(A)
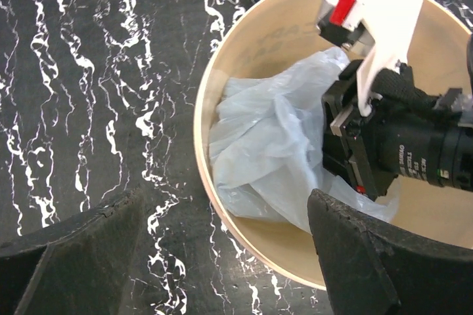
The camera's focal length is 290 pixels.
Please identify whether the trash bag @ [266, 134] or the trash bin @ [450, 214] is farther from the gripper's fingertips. The trash bin
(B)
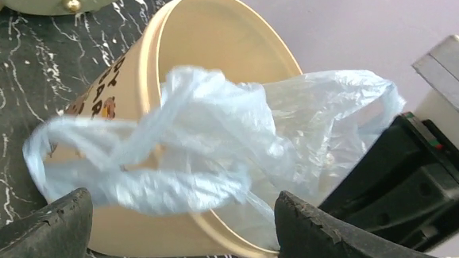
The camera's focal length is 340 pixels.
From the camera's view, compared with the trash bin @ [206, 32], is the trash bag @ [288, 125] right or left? Right
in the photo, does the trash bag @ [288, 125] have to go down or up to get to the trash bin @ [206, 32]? Up
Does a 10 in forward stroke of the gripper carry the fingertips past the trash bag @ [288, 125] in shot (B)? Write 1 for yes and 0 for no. 1
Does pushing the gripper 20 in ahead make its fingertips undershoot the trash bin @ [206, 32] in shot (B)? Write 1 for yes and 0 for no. 0
